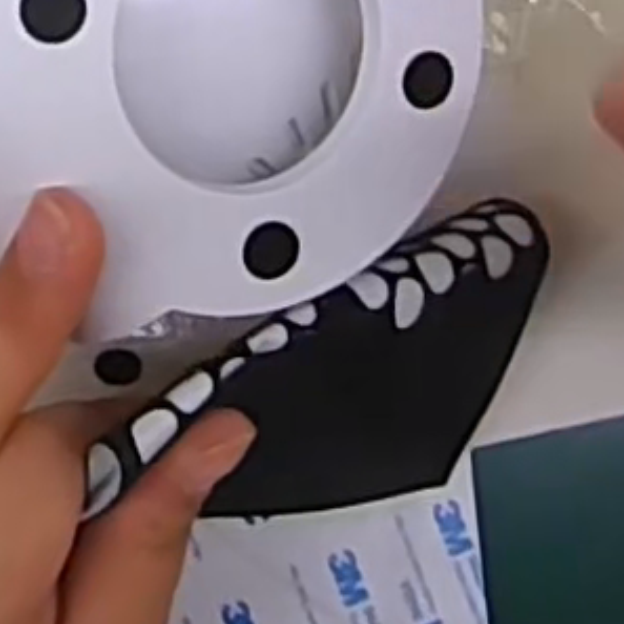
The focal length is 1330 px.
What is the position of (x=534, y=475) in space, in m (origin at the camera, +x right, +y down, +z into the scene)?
(0.064, 0.047, 0.387)

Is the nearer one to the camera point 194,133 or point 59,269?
point 59,269

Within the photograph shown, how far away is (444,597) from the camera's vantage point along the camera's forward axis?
0.32m

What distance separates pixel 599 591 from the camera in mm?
379

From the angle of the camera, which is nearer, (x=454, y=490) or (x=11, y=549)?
(x=11, y=549)

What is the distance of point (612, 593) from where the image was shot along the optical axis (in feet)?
1.24

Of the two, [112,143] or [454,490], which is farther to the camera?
[454,490]

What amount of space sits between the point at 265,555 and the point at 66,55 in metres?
0.15

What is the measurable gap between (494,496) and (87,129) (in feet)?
0.74

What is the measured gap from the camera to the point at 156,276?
21.1 centimetres

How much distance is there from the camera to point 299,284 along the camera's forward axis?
0.22 metres

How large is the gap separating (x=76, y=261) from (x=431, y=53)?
0.07 m

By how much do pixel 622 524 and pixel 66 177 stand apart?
0.23 metres

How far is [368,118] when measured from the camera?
0.726 feet

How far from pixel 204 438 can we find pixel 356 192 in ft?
0.16

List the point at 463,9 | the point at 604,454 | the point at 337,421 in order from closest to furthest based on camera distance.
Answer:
the point at 463,9 → the point at 337,421 → the point at 604,454

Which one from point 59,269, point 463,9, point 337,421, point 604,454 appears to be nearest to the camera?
point 59,269

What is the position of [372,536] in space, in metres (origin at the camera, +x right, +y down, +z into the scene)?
(0.014, 0.053, 0.316)

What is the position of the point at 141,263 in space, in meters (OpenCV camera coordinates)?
(-0.027, -0.008, 0.210)

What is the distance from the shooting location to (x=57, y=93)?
7.64 inches

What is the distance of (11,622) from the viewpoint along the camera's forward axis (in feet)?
0.70

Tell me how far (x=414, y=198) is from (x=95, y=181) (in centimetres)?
5.8

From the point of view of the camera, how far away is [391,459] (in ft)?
1.02
